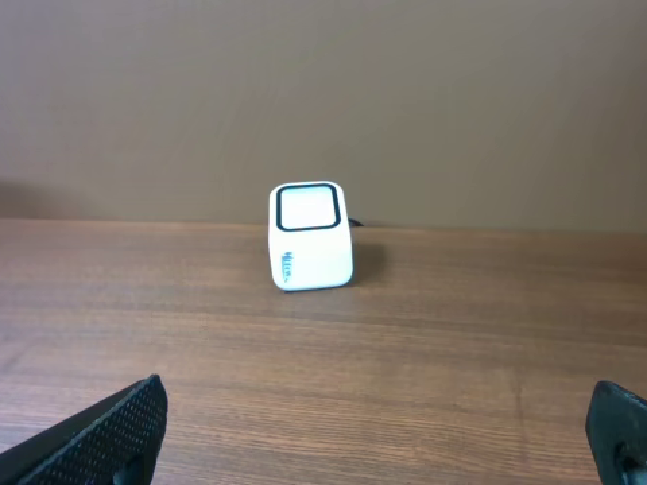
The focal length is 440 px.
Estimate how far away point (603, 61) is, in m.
0.514
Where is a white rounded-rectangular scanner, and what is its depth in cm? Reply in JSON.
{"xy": [307, 216], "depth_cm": 50.4}
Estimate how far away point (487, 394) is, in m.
0.346
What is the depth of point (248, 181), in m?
0.642
